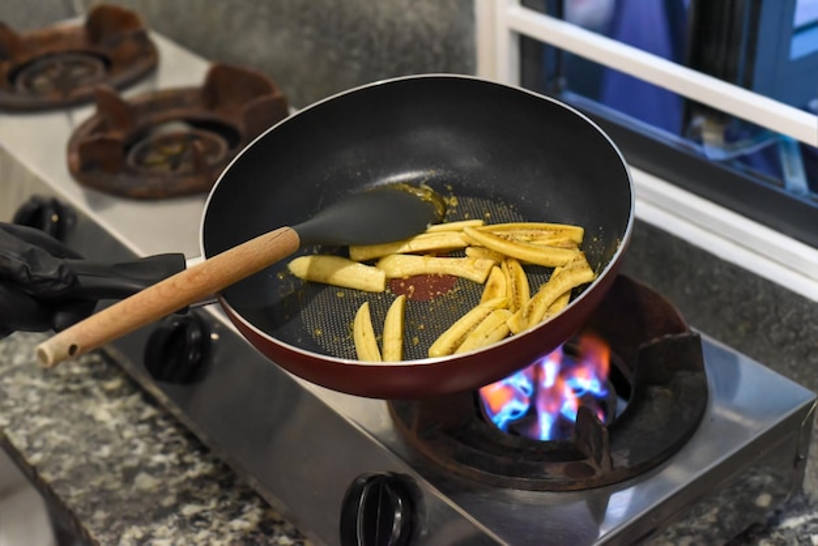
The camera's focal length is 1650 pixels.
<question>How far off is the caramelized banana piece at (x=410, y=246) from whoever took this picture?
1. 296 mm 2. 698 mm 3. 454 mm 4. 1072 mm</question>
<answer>4.</answer>
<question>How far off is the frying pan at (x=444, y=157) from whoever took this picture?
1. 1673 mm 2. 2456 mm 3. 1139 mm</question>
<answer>3.</answer>
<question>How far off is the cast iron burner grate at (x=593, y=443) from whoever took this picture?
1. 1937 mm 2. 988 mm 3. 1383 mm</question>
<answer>2.</answer>
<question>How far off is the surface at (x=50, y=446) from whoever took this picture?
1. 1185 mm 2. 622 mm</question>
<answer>1.</answer>
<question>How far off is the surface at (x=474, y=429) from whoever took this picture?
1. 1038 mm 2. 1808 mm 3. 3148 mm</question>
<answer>1.</answer>
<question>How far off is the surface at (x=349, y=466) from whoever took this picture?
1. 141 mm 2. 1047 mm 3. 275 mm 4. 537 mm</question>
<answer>2.</answer>
